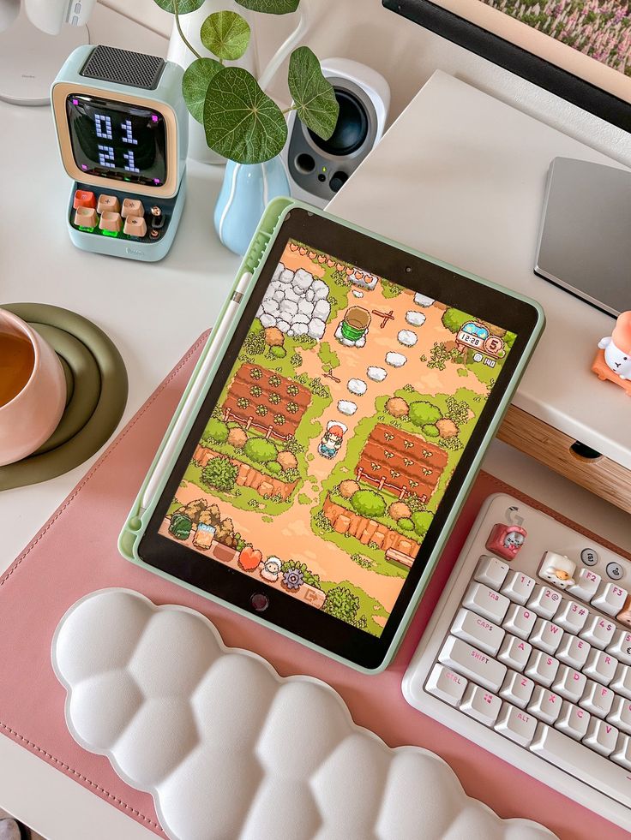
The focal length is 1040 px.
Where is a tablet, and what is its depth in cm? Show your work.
Position in the image: (340, 436)
Edge pixels: (258, 617), (419, 254)
Apparent size = sqrt((419 - 258)^2 + (617 - 254)^2) = 397 px
Real size ≈ 24.2 cm
Depth = focal length * real size / apparent size = 1040 * 24.2 / 397 = 63.4 cm
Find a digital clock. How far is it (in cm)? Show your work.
Position in the image: (123, 149)
Edge pixels: (112, 48), (133, 257)
Apparent size = sqrt((133 - 112)^2 + (257 - 48)^2) = 210 px
Real size ≈ 14.2 cm
Depth = focal length * real size / apparent size = 1040 * 14.2 / 210 = 70.3 cm
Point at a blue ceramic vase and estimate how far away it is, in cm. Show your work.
Position in the image: (247, 199)
Edge pixels: (223, 243), (273, 157)
Apparent size = sqrt((273 - 223)^2 + (243 - 157)^2) = 99 px
Real size ≈ 6.9 cm
Depth = focal length * real size / apparent size = 1040 * 6.9 / 99 = 72.5 cm
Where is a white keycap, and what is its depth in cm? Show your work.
Position in the image: (472, 664)
Edge pixels: (442, 646), (502, 682)
Apparent size = sqrt((502 - 442)^2 + (682 - 646)^2) = 70 px
Real size ≈ 4.2 cm
Depth = focal length * real size / apparent size = 1040 * 4.2 / 70 = 62.4 cm
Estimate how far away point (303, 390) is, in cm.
63.7
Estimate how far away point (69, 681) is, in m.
0.600
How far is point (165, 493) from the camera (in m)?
0.624
